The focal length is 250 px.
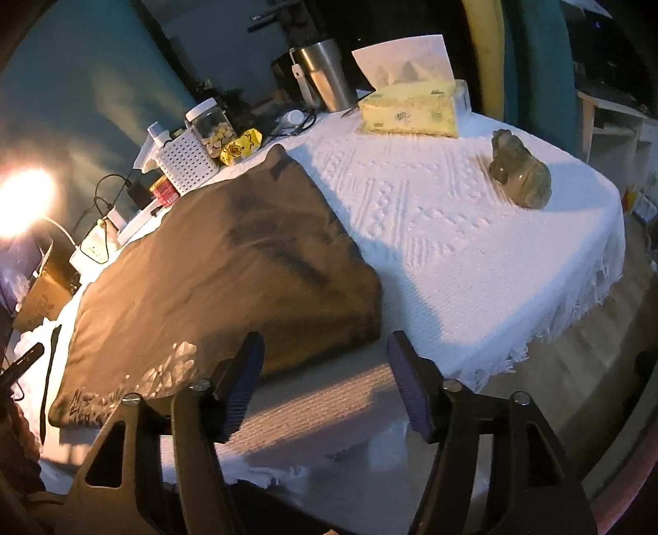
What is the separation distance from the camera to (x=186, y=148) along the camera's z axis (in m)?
0.397

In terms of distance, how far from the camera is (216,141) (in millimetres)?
411

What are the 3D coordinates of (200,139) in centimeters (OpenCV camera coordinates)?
(-24.1, -26.3, 40.1)

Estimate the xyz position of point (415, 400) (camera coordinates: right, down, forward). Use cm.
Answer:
(3.1, 4.3, 7.7)

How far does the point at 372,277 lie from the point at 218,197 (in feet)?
0.765

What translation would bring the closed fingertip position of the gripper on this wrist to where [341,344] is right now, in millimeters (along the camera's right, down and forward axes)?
(7, 1, 8)

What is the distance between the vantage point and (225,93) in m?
0.506

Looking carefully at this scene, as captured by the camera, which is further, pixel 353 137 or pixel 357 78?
pixel 357 78

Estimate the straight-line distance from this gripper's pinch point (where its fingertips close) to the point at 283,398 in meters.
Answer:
0.042

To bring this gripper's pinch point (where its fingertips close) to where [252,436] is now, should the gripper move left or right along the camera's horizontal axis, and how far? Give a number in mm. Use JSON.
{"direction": "left", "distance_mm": 44}

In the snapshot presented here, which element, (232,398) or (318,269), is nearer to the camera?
(232,398)

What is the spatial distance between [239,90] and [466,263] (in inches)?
27.31

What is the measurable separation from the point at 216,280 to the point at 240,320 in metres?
0.055

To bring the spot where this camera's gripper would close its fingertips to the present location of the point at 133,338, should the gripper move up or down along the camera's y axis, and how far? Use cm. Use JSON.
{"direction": "down", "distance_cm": 3.2}

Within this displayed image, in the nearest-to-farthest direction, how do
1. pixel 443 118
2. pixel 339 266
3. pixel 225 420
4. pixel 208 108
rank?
pixel 225 420
pixel 339 266
pixel 443 118
pixel 208 108

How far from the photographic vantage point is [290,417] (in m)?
0.126

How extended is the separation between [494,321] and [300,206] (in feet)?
0.631

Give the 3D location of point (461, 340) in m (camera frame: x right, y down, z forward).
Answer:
(0.071, 0.034, 0.118)

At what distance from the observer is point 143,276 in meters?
0.285

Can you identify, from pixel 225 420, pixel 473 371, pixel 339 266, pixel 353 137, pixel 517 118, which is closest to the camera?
pixel 225 420

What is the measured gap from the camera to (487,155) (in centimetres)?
19.5

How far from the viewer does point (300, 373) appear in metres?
0.140

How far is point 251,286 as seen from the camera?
180 mm

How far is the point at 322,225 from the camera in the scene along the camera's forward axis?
0.209 metres

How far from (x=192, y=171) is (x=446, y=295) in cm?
49.7

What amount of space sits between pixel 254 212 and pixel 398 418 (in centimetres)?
22.5

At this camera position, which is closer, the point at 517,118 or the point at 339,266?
the point at 339,266
